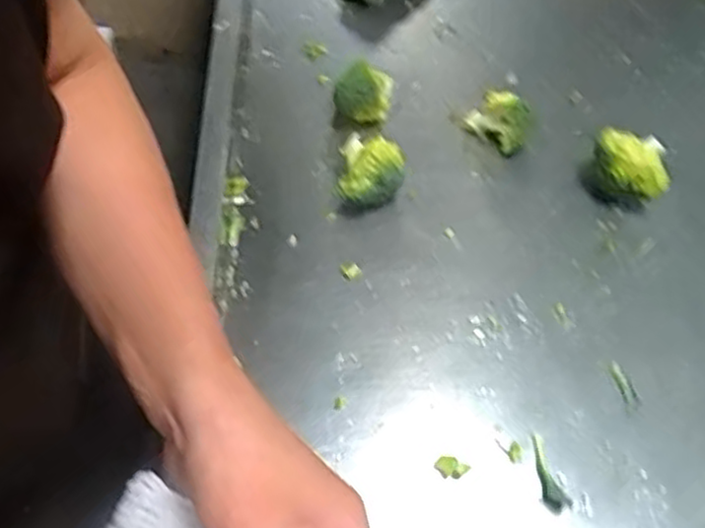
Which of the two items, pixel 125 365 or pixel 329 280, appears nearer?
pixel 125 365

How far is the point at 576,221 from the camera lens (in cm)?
60.9

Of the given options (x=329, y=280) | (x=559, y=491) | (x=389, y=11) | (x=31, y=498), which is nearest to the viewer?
(x=31, y=498)

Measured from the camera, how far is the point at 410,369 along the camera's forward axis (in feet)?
1.732

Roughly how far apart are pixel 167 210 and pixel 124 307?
60mm

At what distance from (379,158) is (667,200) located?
253 mm

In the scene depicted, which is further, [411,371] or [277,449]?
[411,371]

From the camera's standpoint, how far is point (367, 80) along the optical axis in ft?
2.020

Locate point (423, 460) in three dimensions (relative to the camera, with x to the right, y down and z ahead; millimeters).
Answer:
(47, 131, 493)

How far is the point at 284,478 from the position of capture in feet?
0.951

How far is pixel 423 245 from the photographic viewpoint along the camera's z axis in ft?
1.934

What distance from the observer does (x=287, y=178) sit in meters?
0.616

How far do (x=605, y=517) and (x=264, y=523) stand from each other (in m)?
0.295

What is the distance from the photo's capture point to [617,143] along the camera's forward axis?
0.597 meters

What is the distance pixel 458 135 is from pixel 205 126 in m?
0.219

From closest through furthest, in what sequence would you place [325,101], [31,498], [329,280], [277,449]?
[277,449] → [31,498] → [329,280] → [325,101]

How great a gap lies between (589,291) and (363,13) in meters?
0.351

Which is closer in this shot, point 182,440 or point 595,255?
point 182,440

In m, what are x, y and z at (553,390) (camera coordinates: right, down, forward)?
(0.142, 0.090, 0.531)

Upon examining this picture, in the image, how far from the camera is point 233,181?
1.992 feet

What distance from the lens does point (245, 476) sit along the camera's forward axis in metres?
0.285

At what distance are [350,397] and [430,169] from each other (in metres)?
0.221

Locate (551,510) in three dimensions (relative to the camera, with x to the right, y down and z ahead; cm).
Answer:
(12.8, 15.9, 48.3)
